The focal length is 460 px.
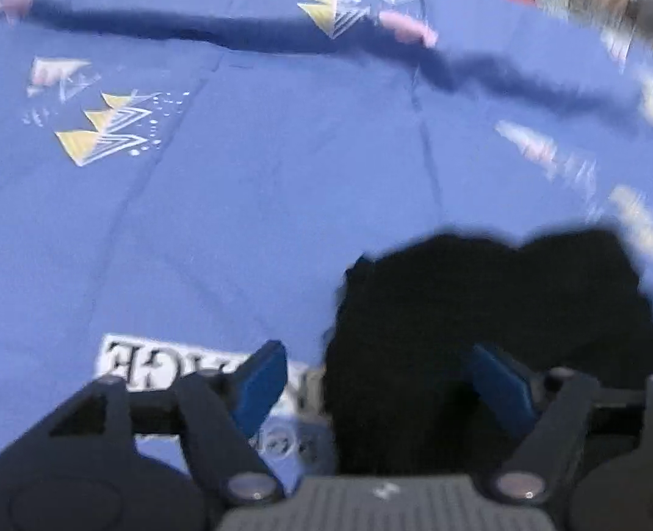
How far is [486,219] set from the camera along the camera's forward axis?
1.262 feet

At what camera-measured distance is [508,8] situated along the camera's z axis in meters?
0.579

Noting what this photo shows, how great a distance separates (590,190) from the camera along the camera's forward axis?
1.513 feet

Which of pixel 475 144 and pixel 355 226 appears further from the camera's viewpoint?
pixel 475 144

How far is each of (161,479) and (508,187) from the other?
436 millimetres

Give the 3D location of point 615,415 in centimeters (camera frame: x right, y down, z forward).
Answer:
(6.1, 3.4, 8.0)

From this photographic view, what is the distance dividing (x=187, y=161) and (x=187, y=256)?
0.104 m

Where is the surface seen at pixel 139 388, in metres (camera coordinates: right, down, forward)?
(-0.102, 0.066, 0.223)

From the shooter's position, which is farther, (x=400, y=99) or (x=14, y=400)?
(x=400, y=99)

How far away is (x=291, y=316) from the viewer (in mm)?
277

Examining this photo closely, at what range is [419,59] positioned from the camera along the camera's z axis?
533 mm

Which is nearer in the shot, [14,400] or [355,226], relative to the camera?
[14,400]

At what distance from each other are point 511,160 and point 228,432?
47.0cm

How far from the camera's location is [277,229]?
1.069 feet

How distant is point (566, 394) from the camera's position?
84mm

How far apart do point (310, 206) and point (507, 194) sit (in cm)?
20.3

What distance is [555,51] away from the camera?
1.898 ft

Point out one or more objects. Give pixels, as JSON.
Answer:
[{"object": "black pants", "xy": [498, 325]}]
